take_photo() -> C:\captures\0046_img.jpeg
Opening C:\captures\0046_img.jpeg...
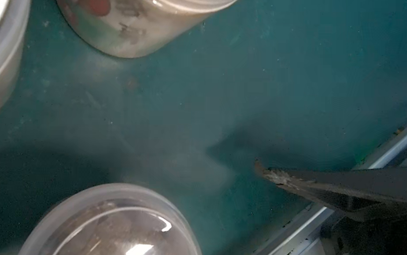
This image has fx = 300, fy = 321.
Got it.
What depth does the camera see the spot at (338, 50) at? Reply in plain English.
The camera sees the spot at (338, 50) at a depth of 29.5 cm.
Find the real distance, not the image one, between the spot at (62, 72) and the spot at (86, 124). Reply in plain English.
A straight line from the spot at (62, 72) to the spot at (86, 124) would be 2.9 cm long.
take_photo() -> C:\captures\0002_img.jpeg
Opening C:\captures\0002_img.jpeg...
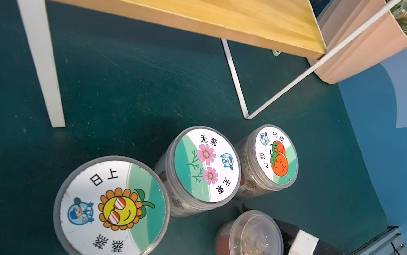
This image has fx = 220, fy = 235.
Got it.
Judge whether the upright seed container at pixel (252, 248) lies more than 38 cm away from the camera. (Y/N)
N
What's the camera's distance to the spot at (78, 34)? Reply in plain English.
The depth of the spot at (78, 34) is 30.3 cm.
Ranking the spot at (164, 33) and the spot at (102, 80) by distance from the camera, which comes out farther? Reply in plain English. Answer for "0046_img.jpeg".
Measured from the camera, the farther of the spot at (164, 33) and the spot at (102, 80) is the spot at (102, 80).
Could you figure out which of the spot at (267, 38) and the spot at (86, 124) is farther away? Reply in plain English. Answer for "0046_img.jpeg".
Of the spot at (267, 38) and the spot at (86, 124), the more distant from the viewpoint is the spot at (267, 38).
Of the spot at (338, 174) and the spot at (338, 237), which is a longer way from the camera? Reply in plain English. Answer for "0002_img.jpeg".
When the spot at (338, 174) and the spot at (338, 237) are compared by camera distance, the farther is the spot at (338, 174).
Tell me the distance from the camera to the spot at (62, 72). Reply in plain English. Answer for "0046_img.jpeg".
Judging by eye, the spot at (62, 72) is 15.4 cm from the camera.
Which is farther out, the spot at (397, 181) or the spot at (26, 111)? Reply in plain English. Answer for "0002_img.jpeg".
For the spot at (397, 181) versus the spot at (26, 111), the deeper object is the spot at (397, 181).
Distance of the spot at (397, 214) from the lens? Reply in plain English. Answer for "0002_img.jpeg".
The spot at (397, 214) has a depth from the camera of 51.1 cm.
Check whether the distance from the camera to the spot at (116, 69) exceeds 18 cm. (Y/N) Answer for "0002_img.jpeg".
Y
